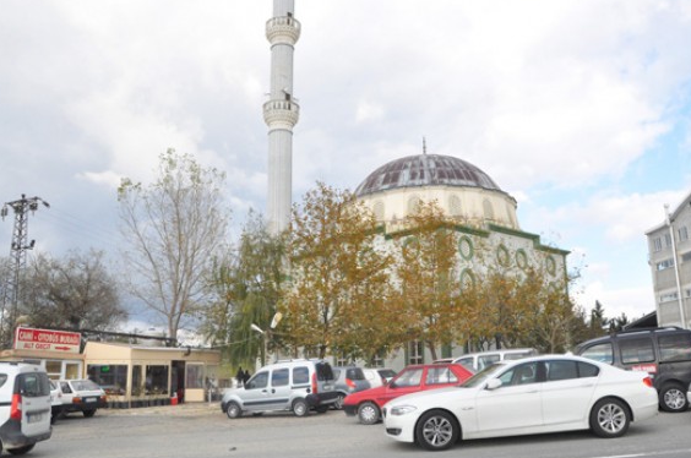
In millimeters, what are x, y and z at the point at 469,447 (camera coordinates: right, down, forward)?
(1795, 3155, 9039)

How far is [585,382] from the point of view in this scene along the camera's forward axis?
9119 millimetres

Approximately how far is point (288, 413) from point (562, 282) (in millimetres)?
24020

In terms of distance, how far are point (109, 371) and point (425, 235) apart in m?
16.0

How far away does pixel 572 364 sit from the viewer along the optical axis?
9.27m

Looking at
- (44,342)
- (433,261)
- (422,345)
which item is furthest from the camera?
(422,345)

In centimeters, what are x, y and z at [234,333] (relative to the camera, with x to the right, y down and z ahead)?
(-546, 516, 3119)

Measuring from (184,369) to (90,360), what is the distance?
5180 millimetres

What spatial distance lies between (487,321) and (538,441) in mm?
22169

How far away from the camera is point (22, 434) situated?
33.6 feet

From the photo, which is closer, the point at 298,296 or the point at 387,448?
the point at 387,448

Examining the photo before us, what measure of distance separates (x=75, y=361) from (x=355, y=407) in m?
17.1

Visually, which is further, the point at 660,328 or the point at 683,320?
the point at 683,320

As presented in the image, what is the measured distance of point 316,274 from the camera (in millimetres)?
27946

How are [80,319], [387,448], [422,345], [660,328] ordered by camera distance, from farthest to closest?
[80,319], [422,345], [660,328], [387,448]

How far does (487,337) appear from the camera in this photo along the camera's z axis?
32.1m

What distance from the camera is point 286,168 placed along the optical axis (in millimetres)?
46040

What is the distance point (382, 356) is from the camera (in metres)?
32.5

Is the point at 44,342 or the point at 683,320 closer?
the point at 44,342

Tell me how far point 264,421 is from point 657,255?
44831 millimetres

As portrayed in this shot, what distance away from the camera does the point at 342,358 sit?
31.1 metres

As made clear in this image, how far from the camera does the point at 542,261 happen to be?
4570cm

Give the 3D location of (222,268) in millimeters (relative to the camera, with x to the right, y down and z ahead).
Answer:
(-6173, 1998, 31779)
